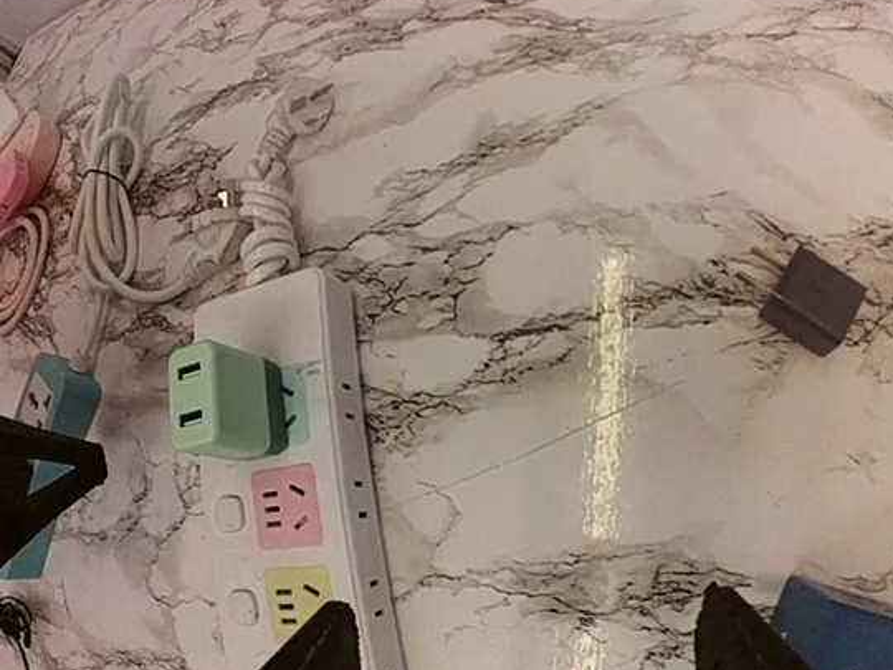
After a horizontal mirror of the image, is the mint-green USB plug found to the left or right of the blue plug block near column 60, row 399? left
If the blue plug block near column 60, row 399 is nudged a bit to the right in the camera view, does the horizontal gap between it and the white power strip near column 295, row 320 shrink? yes
